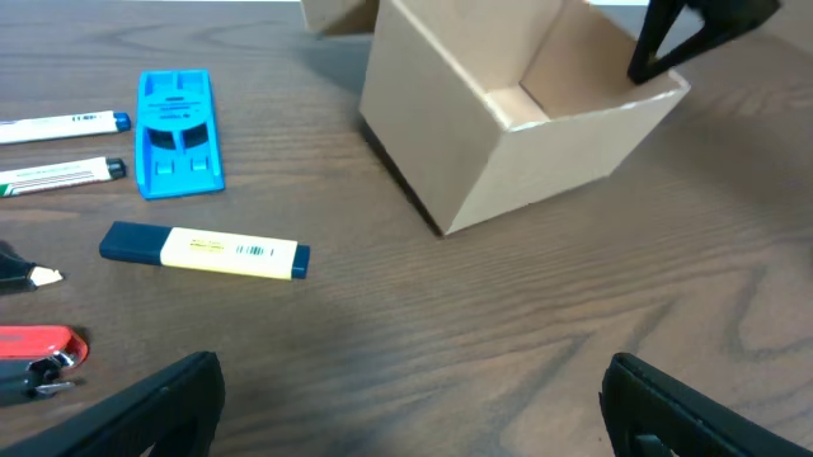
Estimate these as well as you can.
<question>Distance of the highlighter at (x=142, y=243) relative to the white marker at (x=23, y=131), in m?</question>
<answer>0.153 m.</answer>
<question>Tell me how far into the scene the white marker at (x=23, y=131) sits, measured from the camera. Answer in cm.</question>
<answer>29.0 cm.</answer>
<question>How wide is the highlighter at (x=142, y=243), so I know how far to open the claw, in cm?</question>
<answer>2.4 cm.</answer>
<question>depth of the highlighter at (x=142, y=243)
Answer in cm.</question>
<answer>23.6 cm.</answer>
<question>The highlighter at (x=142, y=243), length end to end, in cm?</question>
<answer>11.5 cm.</answer>
